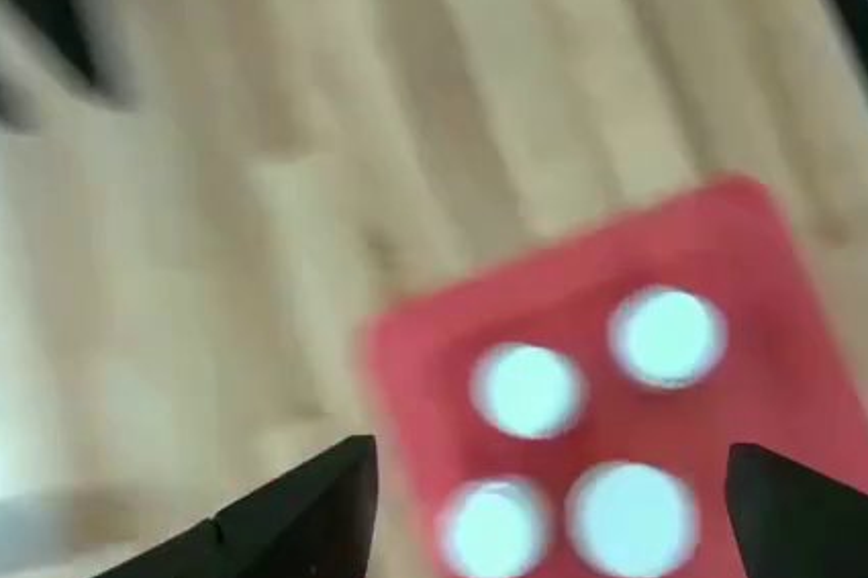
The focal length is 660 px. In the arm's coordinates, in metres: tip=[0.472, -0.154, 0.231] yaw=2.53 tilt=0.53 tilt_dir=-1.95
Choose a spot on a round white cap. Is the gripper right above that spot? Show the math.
Round white cap: at (632, 509)
Going straight down, the gripper lands at: (589, 476)
Offset right in the picture ≈ 0.018 m
Offset up in the picture ≈ -0.013 m
Picture right, in the arm's axes = (cos(yaw), sin(yaw)) = (cos(2.53), sin(2.53)) = (-0.819, 0.574)
Picture up, in the arm's axes = (-sin(yaw), cos(yaw)) = (-0.574, -0.819)
Move = offset right × picture right + offset up × picture up = 0.018 × (-0.819, 0.574) + (-0.013) × (-0.574, -0.819) = (-0.007, 0.021) m
Goal = tip + move = (0.472, -0.154) + (-0.007, 0.021) = (0.465, -0.133) m
Length of the move = √((-0.007)² + 0.021²) = 0.022 m
Lined up (within 0.02 m)? 0.022 ≥ 0.02, so no
